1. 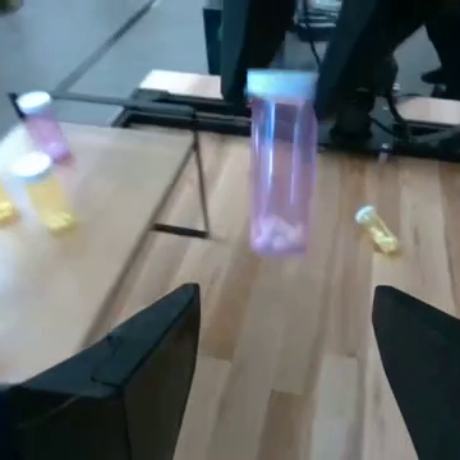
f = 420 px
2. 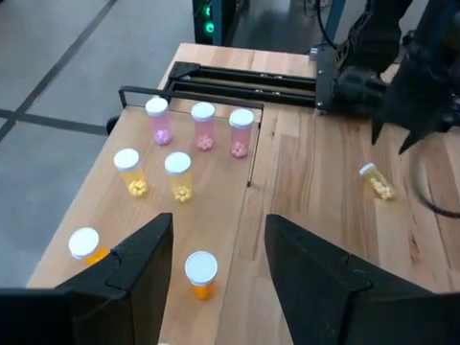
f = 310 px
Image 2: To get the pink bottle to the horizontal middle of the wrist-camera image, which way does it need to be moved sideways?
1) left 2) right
2

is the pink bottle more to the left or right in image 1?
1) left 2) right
1

